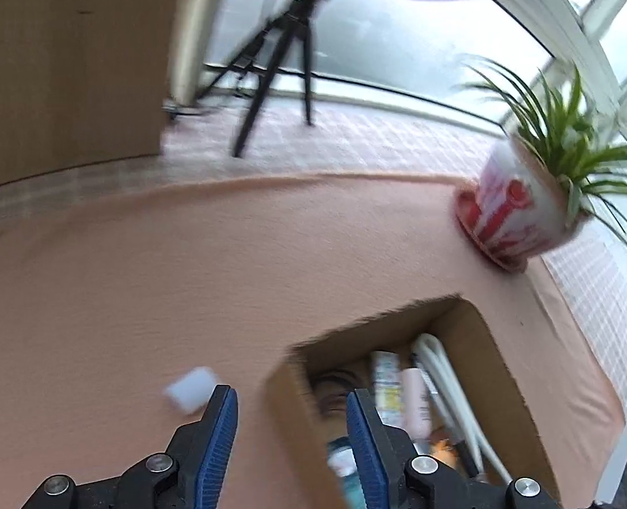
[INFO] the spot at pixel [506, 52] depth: 60.4 cm.
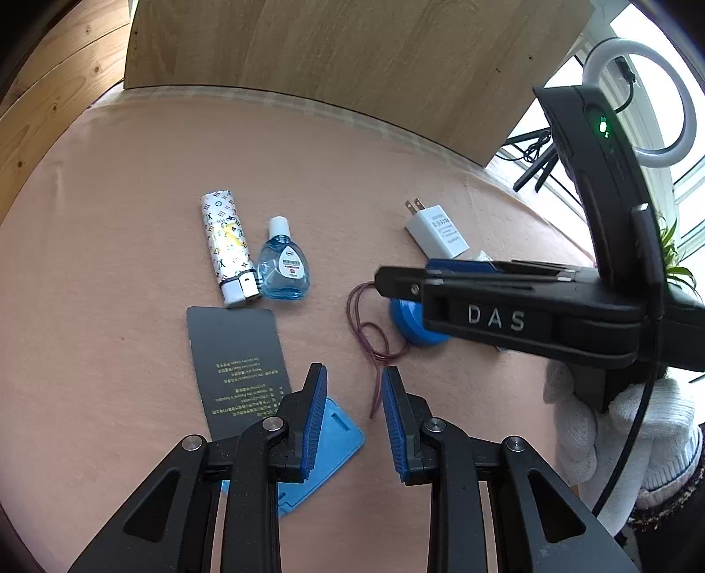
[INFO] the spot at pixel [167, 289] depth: 13.0 cm.
